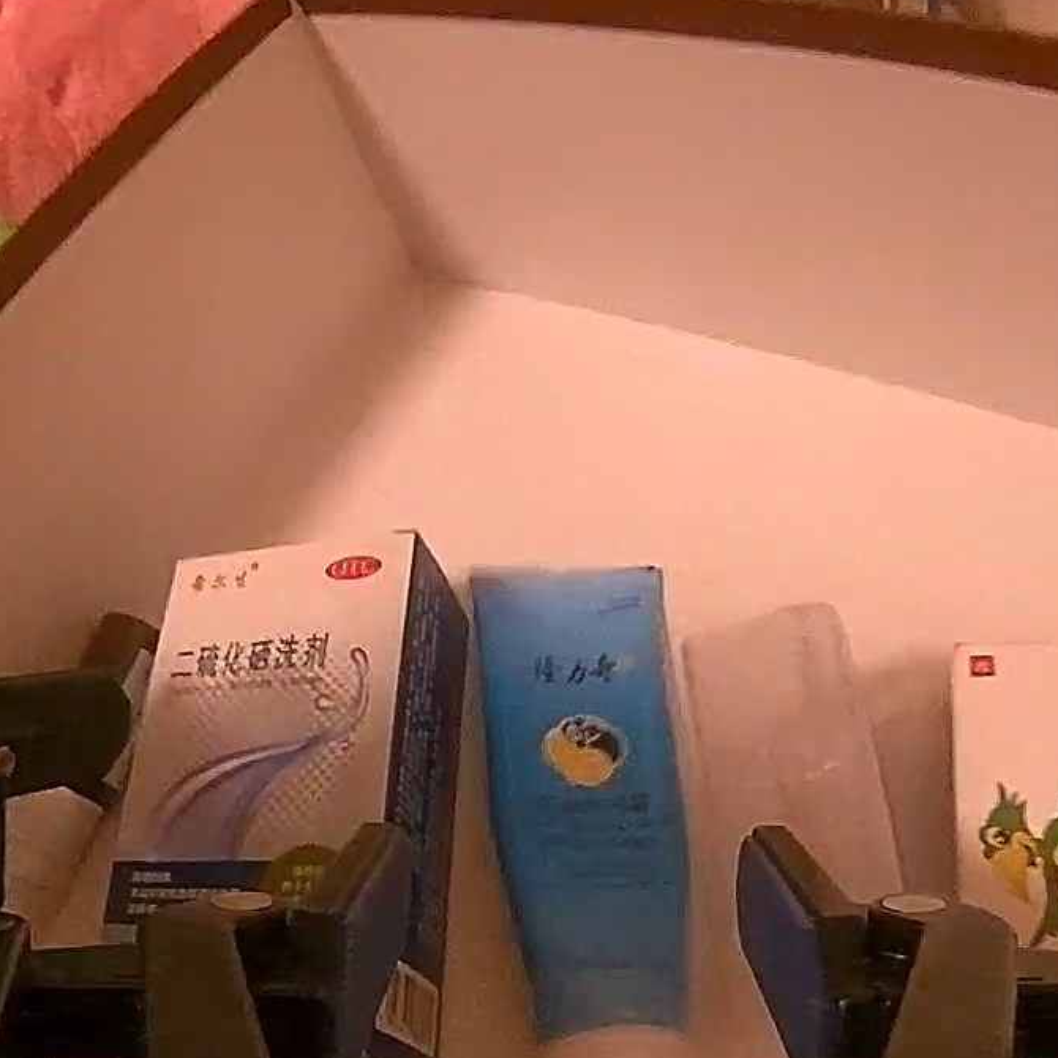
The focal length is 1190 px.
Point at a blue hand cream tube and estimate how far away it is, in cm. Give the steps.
Position in the image: (570, 649)
Edges: (502, 872), (688, 853)
Apparent span = √((688 − 502)² + (872 − 853)²) = 187 px
Physical span ≈ 4.0 cm
Depth = focal length × physical span / apparent span = 1190 × 4.0 / 187 = 25.5 cm
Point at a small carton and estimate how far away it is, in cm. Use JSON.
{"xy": [1052, 820], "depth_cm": 20.8}
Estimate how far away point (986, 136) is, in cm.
22.1
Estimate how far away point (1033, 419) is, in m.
0.288
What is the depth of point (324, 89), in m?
0.306
